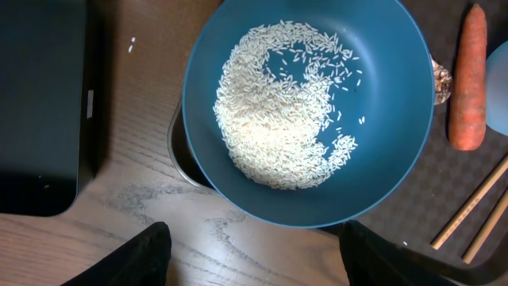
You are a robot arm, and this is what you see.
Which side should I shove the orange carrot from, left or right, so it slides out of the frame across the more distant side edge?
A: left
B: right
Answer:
B: right
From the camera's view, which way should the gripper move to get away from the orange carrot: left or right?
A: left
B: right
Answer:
A: left
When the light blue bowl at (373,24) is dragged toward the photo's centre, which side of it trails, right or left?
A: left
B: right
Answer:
B: right
